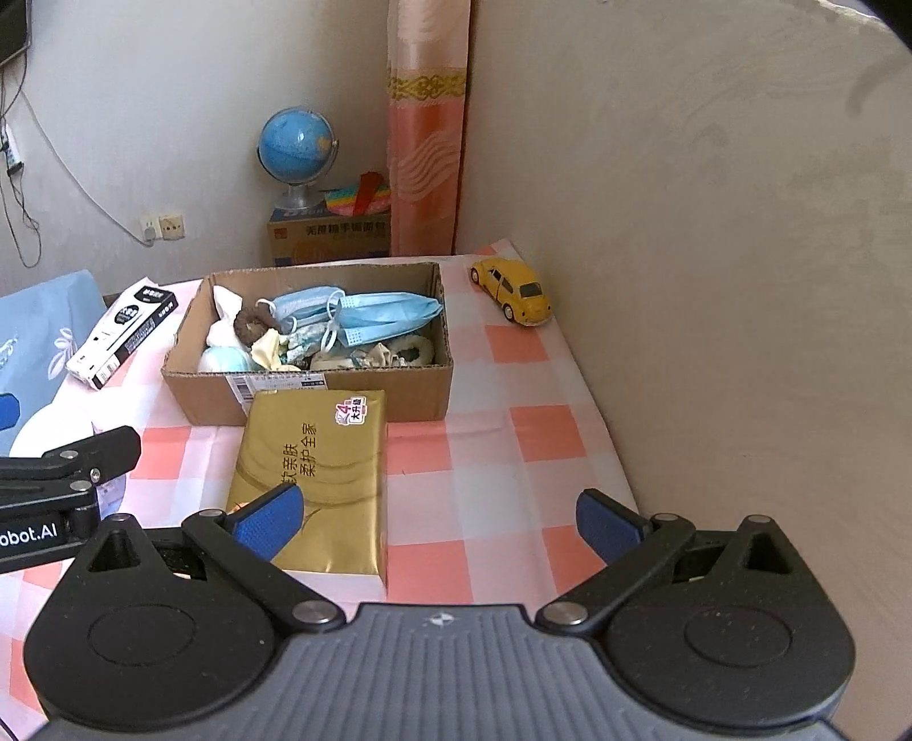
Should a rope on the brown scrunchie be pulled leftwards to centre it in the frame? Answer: no
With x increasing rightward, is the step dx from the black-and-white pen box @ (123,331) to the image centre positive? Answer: yes
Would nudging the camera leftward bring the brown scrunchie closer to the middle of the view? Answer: yes
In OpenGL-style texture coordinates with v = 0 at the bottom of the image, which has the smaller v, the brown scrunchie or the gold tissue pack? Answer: the gold tissue pack
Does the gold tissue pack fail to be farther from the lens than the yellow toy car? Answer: yes
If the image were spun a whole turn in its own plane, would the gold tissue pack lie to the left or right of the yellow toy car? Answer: left
